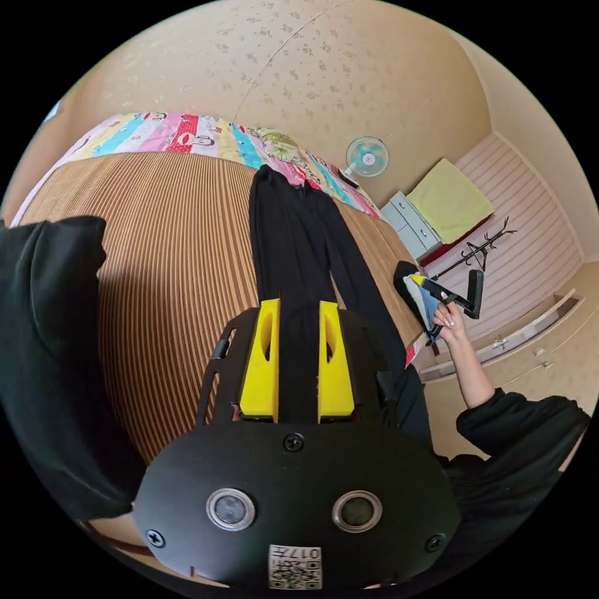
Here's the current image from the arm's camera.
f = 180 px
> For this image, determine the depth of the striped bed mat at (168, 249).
approximately 32.8 cm
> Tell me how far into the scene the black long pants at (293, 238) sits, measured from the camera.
approximately 57.4 cm
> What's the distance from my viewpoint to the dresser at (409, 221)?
approximately 213.1 cm
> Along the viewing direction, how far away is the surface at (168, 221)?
approximately 35.0 cm
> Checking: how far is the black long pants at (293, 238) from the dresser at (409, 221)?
approximately 245.7 cm
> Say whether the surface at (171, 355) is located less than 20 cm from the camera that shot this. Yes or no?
no
